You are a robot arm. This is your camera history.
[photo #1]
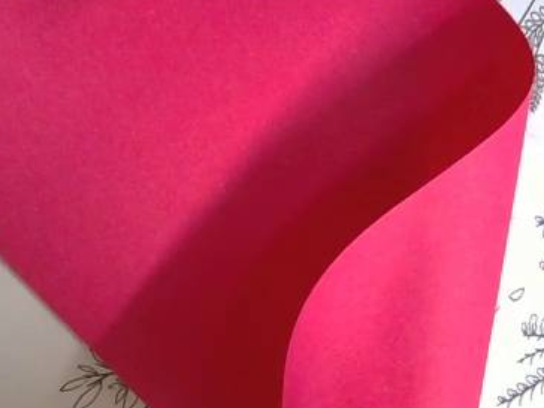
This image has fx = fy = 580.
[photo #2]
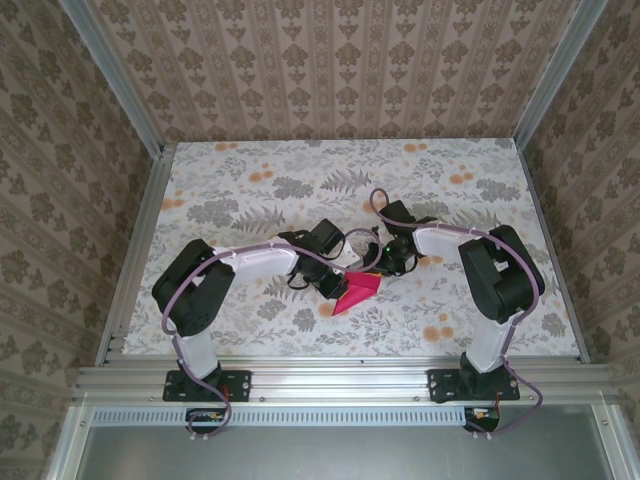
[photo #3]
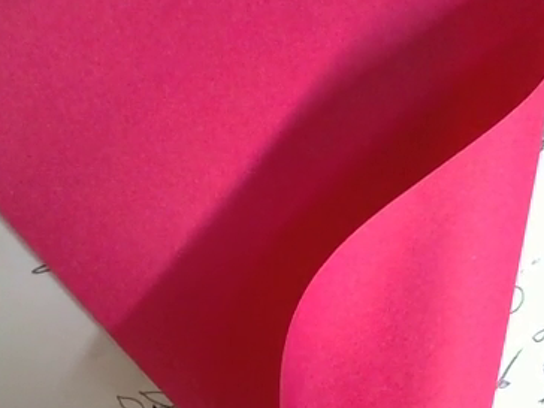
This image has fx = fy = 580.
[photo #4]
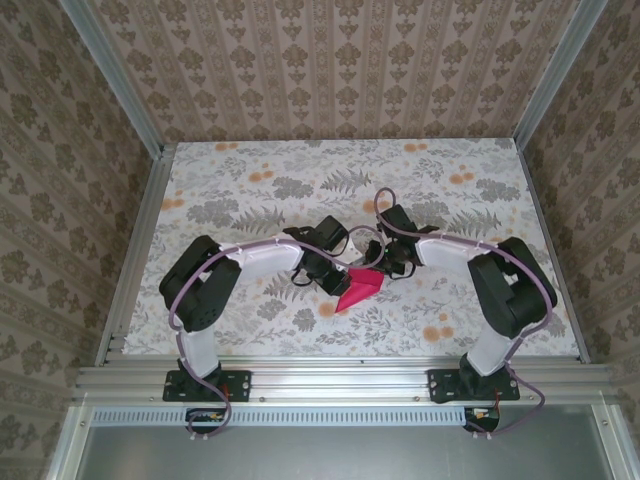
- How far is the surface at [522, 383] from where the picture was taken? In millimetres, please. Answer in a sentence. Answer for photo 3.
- The surface at [522, 383] is at a depth of 124 mm.
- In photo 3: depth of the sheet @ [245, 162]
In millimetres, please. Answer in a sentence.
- The z-distance from the camera to the sheet @ [245, 162] is 91 mm.
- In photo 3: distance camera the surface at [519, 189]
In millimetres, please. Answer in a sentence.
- The camera is separated from the surface at [519, 189] by 105 mm.
